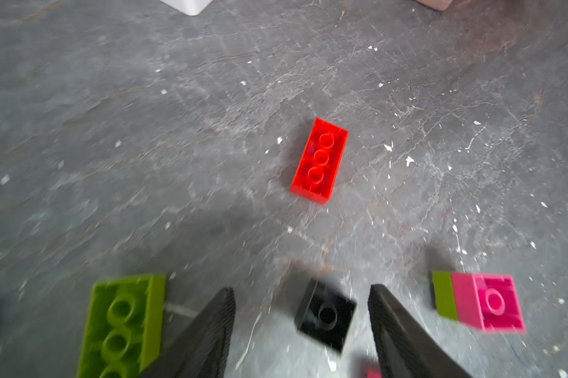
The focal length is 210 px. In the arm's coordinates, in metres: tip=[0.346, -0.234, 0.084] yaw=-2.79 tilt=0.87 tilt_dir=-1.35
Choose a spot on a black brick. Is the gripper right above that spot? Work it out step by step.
Black brick: at (326, 315)
Where the gripper would land: (288, 289)
Offset right in the picture ~ 0.024 m
Offset up in the picture ~ -0.013 m
Picture right, in the arm's axes = (cos(yaw), sin(yaw)) = (cos(-2.79), sin(-2.79)) = (-0.939, -0.344)
Picture up, in the arm's axes = (-sin(yaw), cos(yaw)) = (0.344, -0.939)
Move = offset right * picture right + offset up * picture up = 0.024 * (-0.939, -0.344) + (-0.013) * (0.344, -0.939) = (-0.027, 0.004) m
Goal = tip + move = (0.346, -0.234) + (-0.027, 0.004) = (0.319, -0.230) m
Distance to move = sqrt((-0.027)**2 + 0.004**2) = 0.027 m
Lined up (within 0.02 m)? 0.027 >= 0.02, so no
